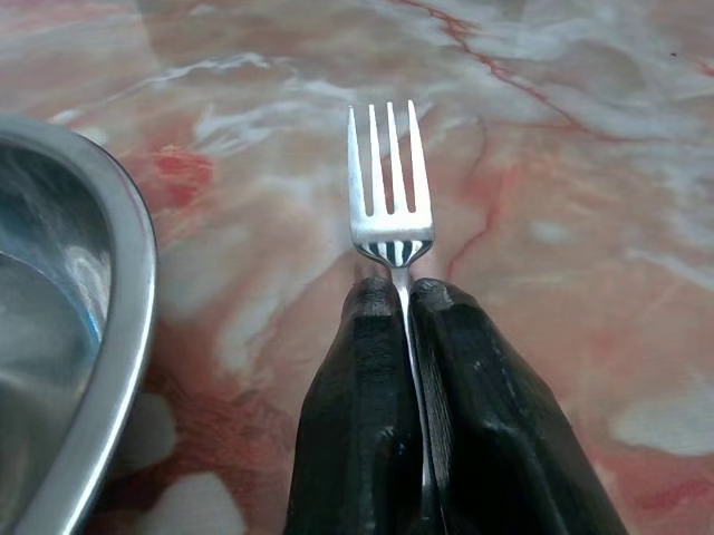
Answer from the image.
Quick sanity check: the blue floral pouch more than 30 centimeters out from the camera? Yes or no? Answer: I can't tell, because I don't see any blue floral pouch.
Give the depth of the surface at (468, 411) relative to the camera. Report lengths in centimetres. Reply in plain English. Answer: About 6.1 centimeters from the camera.
